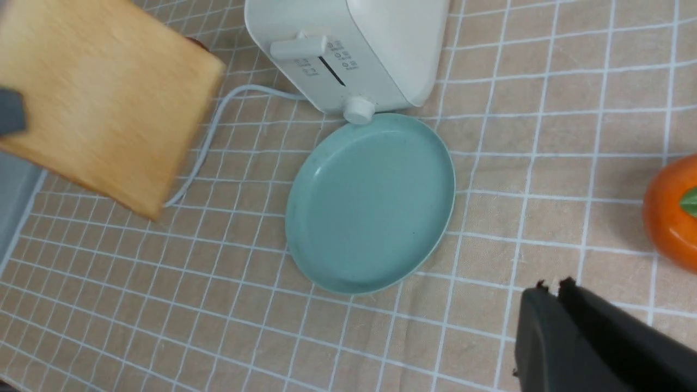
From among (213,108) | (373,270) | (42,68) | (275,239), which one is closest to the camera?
(42,68)

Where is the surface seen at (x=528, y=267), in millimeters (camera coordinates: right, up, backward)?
(137, -50, -400)

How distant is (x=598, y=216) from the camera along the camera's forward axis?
1.272ft

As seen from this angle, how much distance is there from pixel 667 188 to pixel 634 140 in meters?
0.088

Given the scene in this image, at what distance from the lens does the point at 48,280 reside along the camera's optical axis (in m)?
0.767

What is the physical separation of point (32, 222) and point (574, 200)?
88.0 cm

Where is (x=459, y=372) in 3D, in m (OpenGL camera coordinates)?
(0.080, -0.134, -0.397)

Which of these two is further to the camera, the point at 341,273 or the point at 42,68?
the point at 341,273

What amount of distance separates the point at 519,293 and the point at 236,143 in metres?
0.414

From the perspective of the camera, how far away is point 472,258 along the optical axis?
0.426 metres

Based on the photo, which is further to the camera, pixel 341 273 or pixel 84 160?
pixel 341 273

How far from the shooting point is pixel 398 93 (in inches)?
18.16

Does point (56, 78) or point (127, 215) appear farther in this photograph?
point (127, 215)

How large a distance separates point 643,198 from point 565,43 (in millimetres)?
169

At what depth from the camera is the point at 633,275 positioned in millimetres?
360

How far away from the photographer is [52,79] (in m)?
0.281

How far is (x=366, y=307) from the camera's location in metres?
0.460

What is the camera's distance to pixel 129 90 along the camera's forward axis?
30.7 cm

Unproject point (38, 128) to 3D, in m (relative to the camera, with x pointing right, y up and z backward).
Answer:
(-0.179, 0.043, -0.277)

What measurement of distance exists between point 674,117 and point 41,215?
0.927 meters

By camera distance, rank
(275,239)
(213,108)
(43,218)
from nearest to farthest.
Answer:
1. (275,239)
2. (213,108)
3. (43,218)

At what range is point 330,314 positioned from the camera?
477mm
